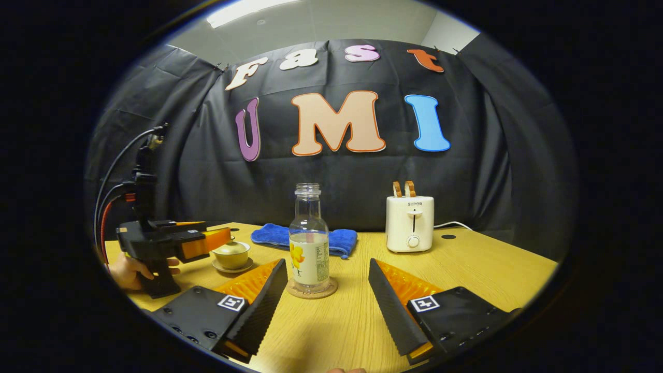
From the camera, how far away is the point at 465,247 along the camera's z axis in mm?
378

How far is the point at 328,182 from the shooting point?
2.244 ft

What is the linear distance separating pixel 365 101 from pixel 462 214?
0.722 meters

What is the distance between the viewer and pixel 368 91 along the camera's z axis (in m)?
0.618

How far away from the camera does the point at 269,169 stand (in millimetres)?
728

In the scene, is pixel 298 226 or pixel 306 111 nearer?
pixel 298 226

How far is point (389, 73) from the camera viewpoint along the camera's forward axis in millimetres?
595

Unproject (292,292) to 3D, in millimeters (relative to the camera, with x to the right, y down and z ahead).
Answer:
(-76, 219, 251)

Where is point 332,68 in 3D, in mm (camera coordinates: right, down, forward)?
(0, -728, 643)

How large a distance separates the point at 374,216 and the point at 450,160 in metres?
0.438

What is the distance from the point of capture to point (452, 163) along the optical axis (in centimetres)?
56.8

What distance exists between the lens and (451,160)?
1.865ft

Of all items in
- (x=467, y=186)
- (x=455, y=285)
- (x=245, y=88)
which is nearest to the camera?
(x=455, y=285)

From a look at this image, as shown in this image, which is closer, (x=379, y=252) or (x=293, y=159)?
(x=379, y=252)

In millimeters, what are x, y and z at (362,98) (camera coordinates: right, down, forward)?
(132, -468, 624)

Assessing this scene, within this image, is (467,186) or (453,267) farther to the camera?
(467,186)

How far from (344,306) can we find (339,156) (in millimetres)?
591

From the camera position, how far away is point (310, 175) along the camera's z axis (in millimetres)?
697

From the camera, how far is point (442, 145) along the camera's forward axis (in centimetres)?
57.3

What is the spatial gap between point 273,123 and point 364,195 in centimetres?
57.1

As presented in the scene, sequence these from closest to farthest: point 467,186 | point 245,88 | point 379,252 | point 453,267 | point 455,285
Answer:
point 455,285
point 453,267
point 379,252
point 467,186
point 245,88

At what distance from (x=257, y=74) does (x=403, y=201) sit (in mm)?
1131

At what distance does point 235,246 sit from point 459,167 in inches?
33.88
